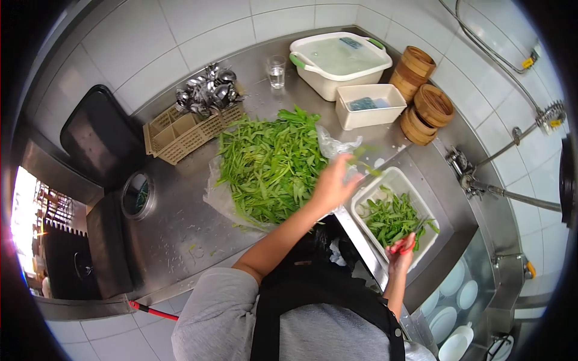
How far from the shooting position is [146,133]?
513mm

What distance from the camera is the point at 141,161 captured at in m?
0.636

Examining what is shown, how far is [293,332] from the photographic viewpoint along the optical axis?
0.540ft

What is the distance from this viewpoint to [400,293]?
0.343 meters

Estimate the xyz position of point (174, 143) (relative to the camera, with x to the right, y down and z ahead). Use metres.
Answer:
(-0.416, -0.130, 0.546)

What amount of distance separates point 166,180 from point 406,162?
1.135m

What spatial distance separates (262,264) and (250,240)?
0.188 metres

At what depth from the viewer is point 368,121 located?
67.3 cm

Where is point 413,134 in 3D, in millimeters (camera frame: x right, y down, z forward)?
(495, -188, 627)

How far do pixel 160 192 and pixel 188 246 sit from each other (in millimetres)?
260

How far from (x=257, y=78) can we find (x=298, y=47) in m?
0.247

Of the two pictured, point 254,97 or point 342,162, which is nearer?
point 342,162

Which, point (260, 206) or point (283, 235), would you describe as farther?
point (260, 206)

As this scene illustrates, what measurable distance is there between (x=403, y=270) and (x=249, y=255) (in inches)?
14.99

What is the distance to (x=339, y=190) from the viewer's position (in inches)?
14.64

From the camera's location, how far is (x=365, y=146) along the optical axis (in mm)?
665

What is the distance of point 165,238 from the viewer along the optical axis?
21.09 inches

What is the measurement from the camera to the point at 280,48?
0.749 metres

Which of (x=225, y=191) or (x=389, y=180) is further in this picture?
(x=389, y=180)

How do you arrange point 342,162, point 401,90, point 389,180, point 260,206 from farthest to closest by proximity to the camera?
point 389,180 → point 401,90 → point 260,206 → point 342,162

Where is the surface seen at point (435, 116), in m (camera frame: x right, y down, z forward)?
(0.520, -0.236, 0.498)

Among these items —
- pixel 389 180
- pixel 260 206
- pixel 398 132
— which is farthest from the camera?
pixel 389 180

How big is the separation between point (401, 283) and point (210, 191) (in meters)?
0.608
